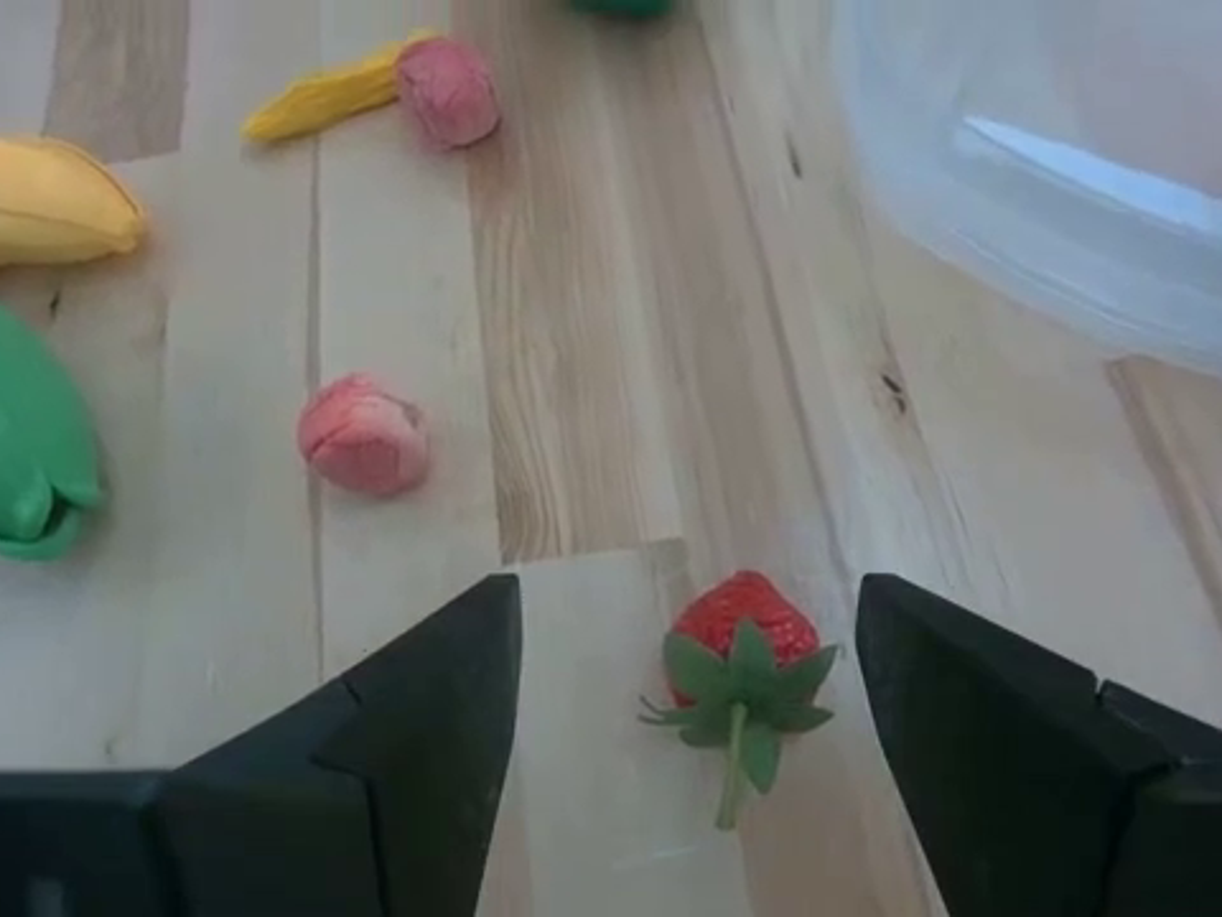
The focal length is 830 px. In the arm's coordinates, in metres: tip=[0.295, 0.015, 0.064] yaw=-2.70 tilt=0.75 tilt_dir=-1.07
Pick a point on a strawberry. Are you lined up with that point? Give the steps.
Strawberry: at (749, 661)
Spot straight below the gripper: (688, 669)
Gap right in the picture ≈ 0.012 m
Gap up in the picture ≈ 0.001 m
Picture right, in the arm's axes = (cos(yaw), sin(yaw)) = (cos(-2.70), sin(-2.70)) = (-0.904, -0.427)
Picture up, in the arm's axes = (-sin(yaw), cos(yaw)) = (0.427, -0.904)
Move = gap right · picture right + gap up · picture up = 0.012 · (-0.904, -0.427) + 0.001 · (0.427, -0.904) = (-0.010, -0.006) m
New position = tip + move = (0.295, 0.015) + (-0.010, -0.006) = (0.285, 0.009) m
Distance to move = √((-0.010)² + (-0.006)²) = 0.012 m
Lined up (within 0.02 m)? 0.012 < 0.02, so yes
